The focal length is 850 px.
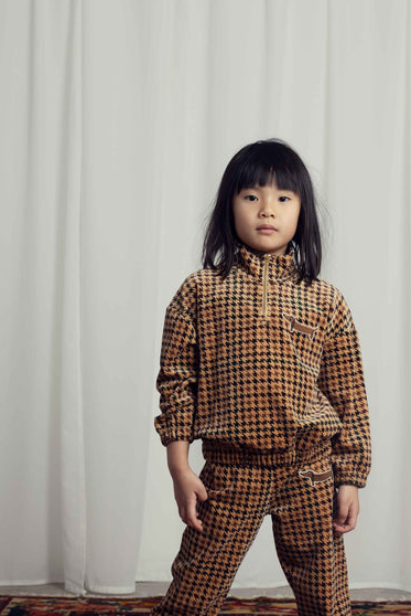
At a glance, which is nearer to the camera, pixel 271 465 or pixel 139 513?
pixel 271 465

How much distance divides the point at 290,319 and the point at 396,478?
1407mm

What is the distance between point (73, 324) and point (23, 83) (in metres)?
0.75

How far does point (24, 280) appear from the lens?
2636mm

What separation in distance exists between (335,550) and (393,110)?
1.68 metres

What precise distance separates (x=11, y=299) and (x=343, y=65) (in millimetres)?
1247

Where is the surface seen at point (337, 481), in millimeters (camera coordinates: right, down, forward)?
(221, 290, 1410)

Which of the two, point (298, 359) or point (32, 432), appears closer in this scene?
point (298, 359)

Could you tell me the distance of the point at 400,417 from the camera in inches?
104

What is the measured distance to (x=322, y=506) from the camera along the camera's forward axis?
4.42ft

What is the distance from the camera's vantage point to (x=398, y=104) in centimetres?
267

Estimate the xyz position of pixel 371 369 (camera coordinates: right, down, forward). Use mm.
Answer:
(514, 189, 2624)

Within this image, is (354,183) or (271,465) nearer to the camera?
(271,465)

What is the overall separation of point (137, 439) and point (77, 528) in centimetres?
32

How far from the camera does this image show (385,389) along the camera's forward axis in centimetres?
263

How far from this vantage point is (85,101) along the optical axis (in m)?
2.59

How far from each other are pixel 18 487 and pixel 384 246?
136 cm

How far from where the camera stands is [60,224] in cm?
263

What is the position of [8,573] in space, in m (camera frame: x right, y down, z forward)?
(-0.61, 0.82, 2.58)

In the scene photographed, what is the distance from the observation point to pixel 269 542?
2551 millimetres

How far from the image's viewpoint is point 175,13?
2.67 metres
